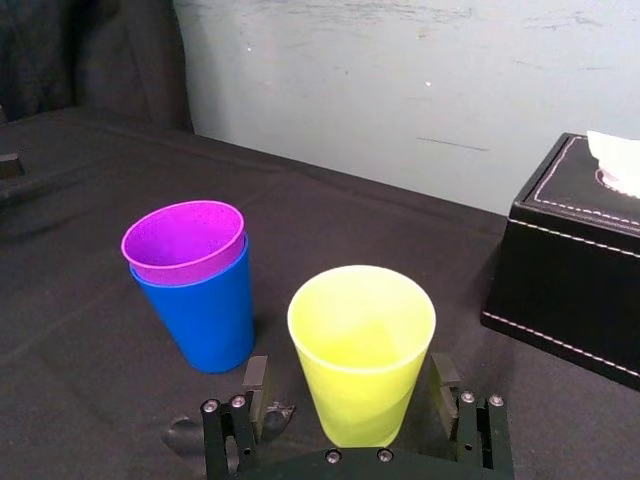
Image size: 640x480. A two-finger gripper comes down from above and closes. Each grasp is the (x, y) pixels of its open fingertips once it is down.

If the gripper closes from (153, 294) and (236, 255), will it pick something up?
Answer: No

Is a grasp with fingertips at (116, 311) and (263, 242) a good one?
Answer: Yes

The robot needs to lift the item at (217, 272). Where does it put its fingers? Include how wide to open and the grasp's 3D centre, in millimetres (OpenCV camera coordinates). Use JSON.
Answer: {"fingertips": [[119, 297], [267, 252]], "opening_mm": 84, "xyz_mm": [-72, 16, 225]}

